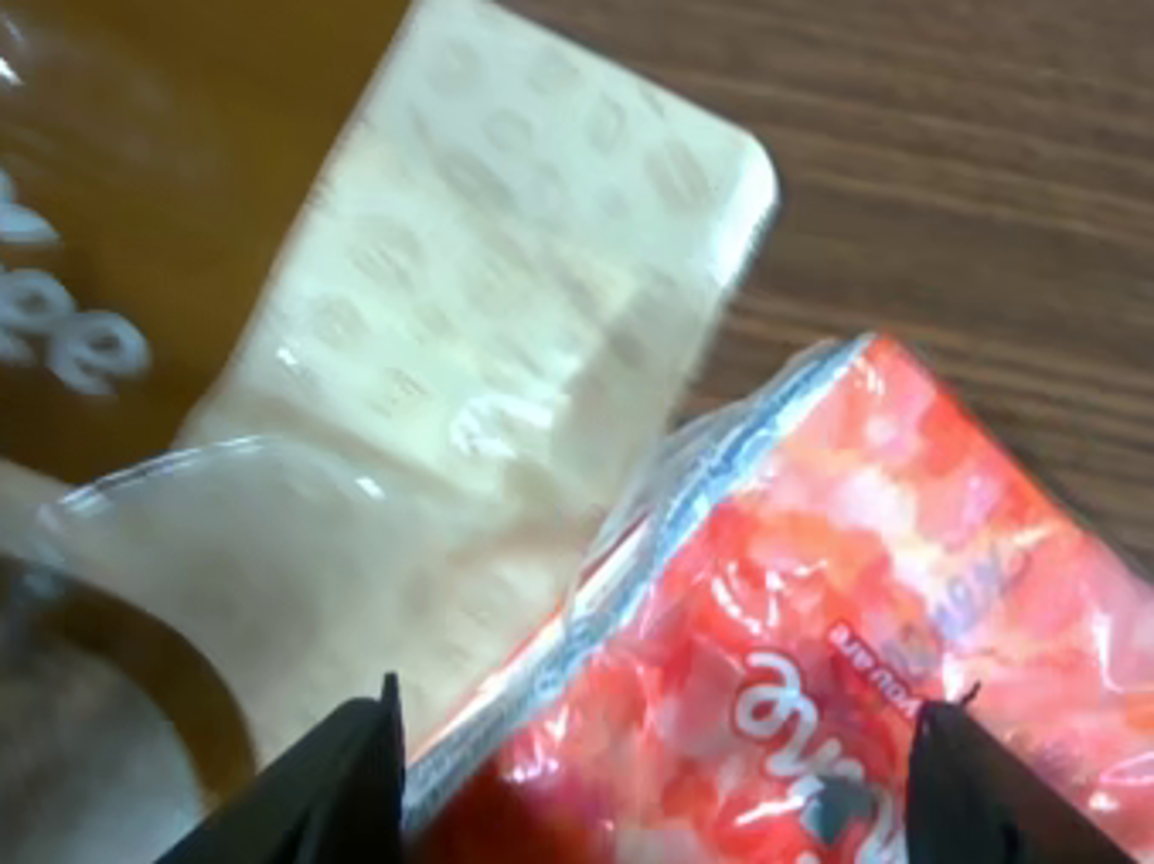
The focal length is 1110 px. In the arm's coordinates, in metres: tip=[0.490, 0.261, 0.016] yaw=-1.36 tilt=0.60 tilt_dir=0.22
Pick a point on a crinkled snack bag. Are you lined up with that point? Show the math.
Crinkled snack bag: pixel (856, 573)
Going straight down, the gripper lands at: (651, 755)
Offset right in the picture ≈ 0.017 m
Offset up in the picture ≈ 0.016 m
Picture right, in the arm's axes = (cos(yaw), sin(yaw)) = (cos(-1.36), sin(-1.36)) = (0.209, -0.978)
Picture up, in the arm's axes = (-sin(yaw), cos(yaw)) = (0.978, 0.209)
Move = offset right * picture right + offset up * picture up = 0.017 * (0.209, -0.978) + 0.016 * (0.978, 0.209) = (0.019, -0.013) m
New position = tip + move = (0.490, 0.261) + (0.019, -0.013) = (0.509, 0.248) m
Distance to move = sqrt(0.019^2 + (-0.013)^2) = 0.023 m
Lined up (within 0.02 m)? 0.023 >= 0.02, so no
